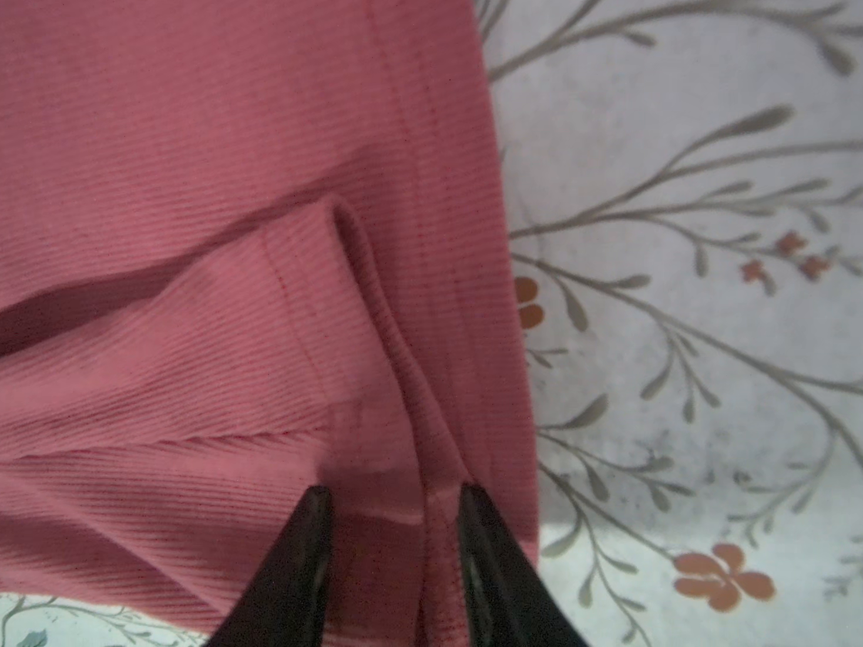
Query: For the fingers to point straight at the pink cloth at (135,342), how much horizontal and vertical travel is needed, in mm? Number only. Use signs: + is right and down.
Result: (-58, -36)
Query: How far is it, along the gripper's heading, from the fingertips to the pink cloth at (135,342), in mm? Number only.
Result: 14
